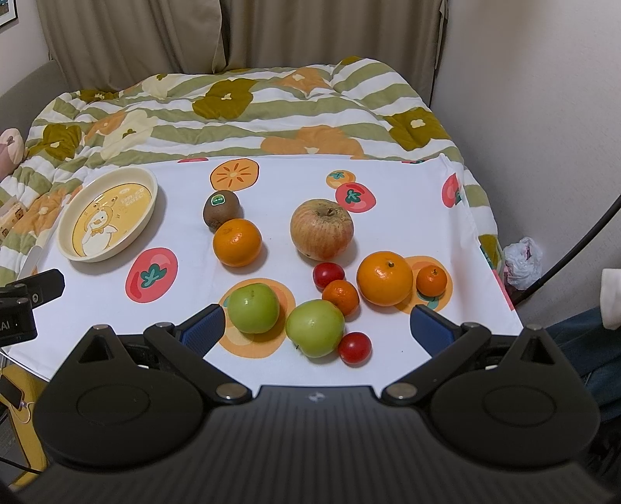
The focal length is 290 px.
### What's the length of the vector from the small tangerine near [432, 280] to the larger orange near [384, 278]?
6cm

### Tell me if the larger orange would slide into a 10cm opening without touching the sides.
yes

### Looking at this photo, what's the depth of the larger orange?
29cm

